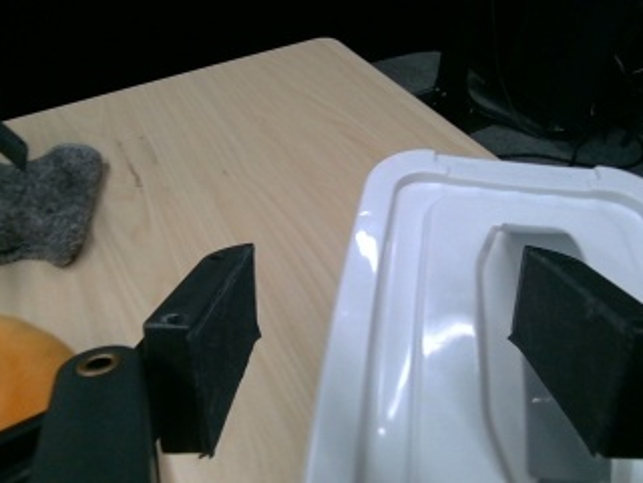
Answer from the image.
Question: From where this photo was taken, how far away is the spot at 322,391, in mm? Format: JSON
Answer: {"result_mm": 168}

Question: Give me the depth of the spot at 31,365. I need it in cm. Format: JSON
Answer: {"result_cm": 22.9}

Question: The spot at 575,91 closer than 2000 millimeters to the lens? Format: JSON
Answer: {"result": true}

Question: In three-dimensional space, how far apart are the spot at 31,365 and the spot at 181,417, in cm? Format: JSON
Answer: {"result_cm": 20.4}

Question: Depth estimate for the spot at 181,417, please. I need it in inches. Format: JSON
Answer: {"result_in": 2.8}

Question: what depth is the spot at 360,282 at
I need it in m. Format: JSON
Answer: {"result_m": 0.195}

